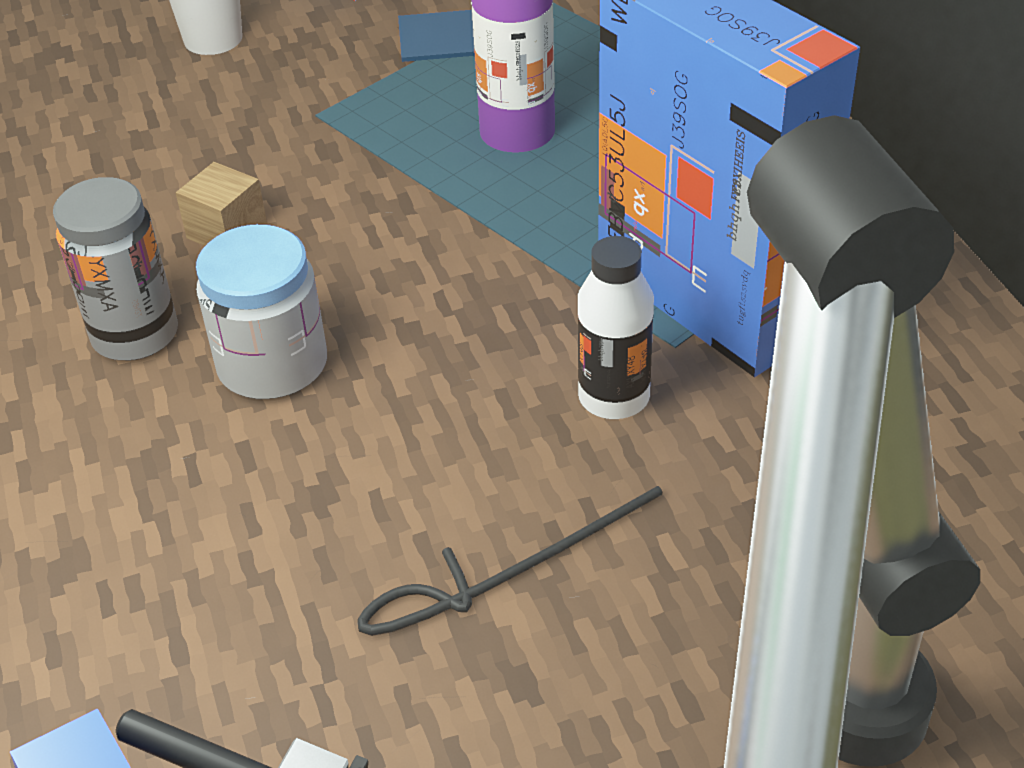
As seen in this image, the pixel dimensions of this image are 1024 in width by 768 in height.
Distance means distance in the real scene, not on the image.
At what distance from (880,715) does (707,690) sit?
0.098m

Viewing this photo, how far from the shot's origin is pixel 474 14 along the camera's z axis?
1102 mm

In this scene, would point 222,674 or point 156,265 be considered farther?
point 156,265

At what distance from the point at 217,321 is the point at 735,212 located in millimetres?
329

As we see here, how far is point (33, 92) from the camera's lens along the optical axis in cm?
125.3

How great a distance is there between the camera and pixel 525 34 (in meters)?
1.094

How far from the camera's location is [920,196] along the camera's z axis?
515mm

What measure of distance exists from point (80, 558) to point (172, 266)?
0.880ft

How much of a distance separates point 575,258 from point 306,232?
0.202 metres

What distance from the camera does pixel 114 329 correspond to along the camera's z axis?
3.245 ft

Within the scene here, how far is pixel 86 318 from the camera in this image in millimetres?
994

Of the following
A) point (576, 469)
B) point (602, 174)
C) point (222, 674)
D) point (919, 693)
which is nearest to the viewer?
point (919, 693)

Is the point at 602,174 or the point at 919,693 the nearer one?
the point at 919,693

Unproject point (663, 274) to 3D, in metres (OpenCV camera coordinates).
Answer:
(0.102, -0.074, 1.007)

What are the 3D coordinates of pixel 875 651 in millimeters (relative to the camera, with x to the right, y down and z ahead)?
(177, 130, 729)

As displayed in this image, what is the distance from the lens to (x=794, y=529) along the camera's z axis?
1.742 ft

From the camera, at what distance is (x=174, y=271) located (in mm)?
1082
